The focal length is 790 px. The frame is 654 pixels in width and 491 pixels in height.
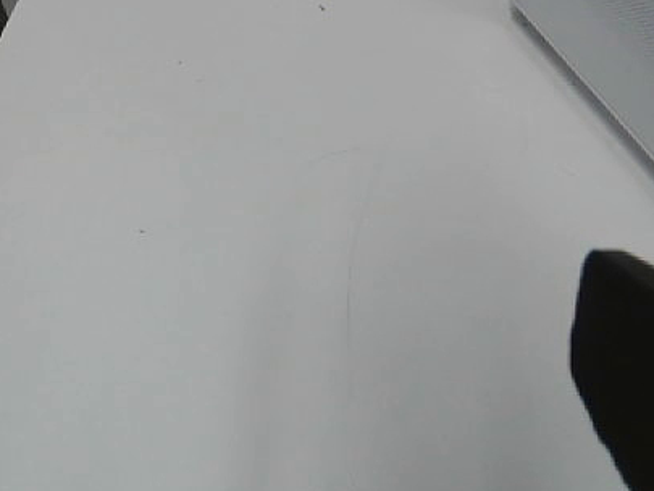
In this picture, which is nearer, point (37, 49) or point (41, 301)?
point (41, 301)

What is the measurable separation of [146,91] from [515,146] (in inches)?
8.86

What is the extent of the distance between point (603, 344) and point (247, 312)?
29.6 cm

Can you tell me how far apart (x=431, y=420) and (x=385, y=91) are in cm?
20.5

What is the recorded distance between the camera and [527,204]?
440mm

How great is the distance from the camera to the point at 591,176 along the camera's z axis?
45.0 cm

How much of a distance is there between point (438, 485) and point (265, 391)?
0.09 meters

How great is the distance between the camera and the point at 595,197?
1.451ft

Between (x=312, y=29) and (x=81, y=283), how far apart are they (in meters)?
0.23

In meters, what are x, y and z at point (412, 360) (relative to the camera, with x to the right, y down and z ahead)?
(0.040, 0.054, 0.391)

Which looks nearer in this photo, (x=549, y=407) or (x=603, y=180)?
(x=549, y=407)

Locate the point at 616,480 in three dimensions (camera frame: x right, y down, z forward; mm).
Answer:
(122, 99, 364)

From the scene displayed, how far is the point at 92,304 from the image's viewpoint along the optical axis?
0.41 metres

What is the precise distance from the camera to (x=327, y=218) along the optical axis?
0.43m

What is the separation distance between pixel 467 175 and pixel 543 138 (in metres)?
0.05

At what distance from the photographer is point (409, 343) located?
1.298 ft

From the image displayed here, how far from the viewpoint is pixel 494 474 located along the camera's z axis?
1.195 ft

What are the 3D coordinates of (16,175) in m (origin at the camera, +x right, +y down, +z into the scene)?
(-0.179, -0.040, 0.450)

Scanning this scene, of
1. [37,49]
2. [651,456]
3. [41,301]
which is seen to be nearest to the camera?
[651,456]

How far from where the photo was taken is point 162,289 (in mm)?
410

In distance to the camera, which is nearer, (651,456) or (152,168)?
(651,456)

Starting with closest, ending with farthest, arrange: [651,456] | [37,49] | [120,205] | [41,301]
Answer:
[651,456] → [41,301] → [120,205] → [37,49]

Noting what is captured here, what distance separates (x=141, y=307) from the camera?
40.5 centimetres
